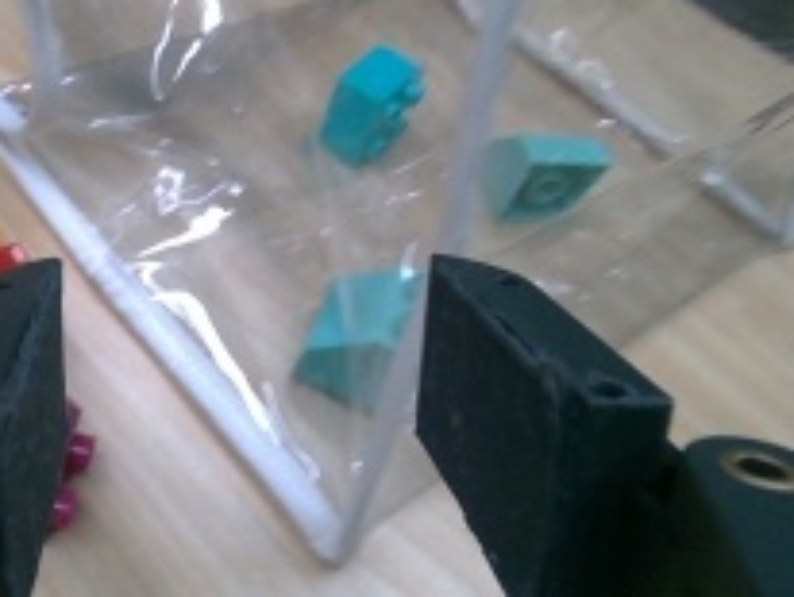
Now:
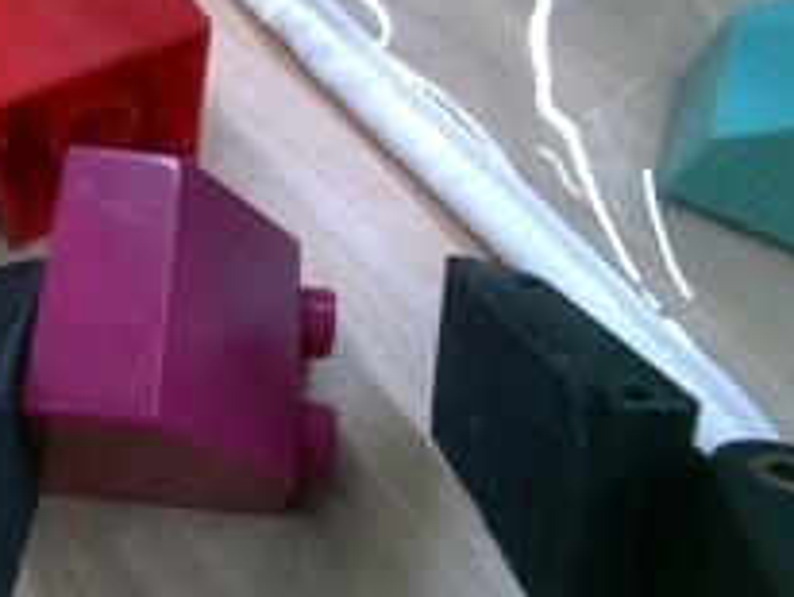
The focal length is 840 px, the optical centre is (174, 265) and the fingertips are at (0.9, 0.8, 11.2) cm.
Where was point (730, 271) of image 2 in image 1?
[325, 415]
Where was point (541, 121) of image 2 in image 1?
[235, 334]
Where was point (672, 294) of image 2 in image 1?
[293, 431]
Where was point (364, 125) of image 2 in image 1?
[137, 335]
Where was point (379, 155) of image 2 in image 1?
[144, 352]
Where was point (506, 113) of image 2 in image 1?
[215, 329]
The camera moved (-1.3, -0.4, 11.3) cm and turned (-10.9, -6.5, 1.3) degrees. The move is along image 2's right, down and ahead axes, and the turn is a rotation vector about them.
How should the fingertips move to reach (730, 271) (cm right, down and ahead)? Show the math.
Same point in image 1: (325, 415)
Lens distortion: small
Corrected for the turn = (325, 415) rotated by (10.9, 6.5, -1.3) degrees = (425, 251)
Shift in x = 425 − 730 = -305 px
Pixels from centre = 425 − 174 = 251 px
Depth = (focal length × move right − pixels from centre × move ahead) ÷ shift = (840 × (-1.3) − 251 × 11.3) ÷ (-305) = (-1092 − 2836.3) ÷ (-305) = -3928.3 ÷ (-305) = 12.9 cm
Right of the camera = (x − centre x) × depth ÷ focal length = (730 − 174) × 12.9 ÷ 840 = 8.5 cm
Down from the camera = (y − centre y) × depth ÷ focal length = (271 − 265) × 12.9 ÷ 840 = 0.1 cm
Offset = (right, down, depth) − fingertips = (8.5, 0.1, 12.9) − (0.9, 0.8, 11.2) = (7.6, -0.7, 1.7) cm
Between the fingers? no
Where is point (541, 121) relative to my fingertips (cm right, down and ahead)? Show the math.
Same point in image 1: (235, 334)
Lens distortion: small
Corrected for the turn = (235, 334) rotated by (10.9, 6.5, -1.3) degrees = (332, 171)
Shift in x = 332 − 541 = -209 px
Pixels from centre = 332 − 174 = 158 px
Depth = (focal length × move right − pixels from centre × move ahead) ÷ shift = (840 × (-1.3) − 158 × 11.3) ÷ (-209) = (-1092 − 1785.4) ÷ (-209) = -2877.4 ÷ (-209) = 13.8 cm
Right of the camera = (x − centre x) × depth ÷ focal length = (541 − 174) × 13.8 ÷ 840 = 6.0 cm
Down from the camera = (y − centre y) × depth ÷ focal length = (121 − 265) × 13.8 ÷ 840 = -2.4 cm
Offset = (right, down, depth) − fingertips = (6.0, -2.4, 13.8) − (0.9, 0.8, 11.2) = (5.1, -3.2, 2.6) cm
Between the fingers? no
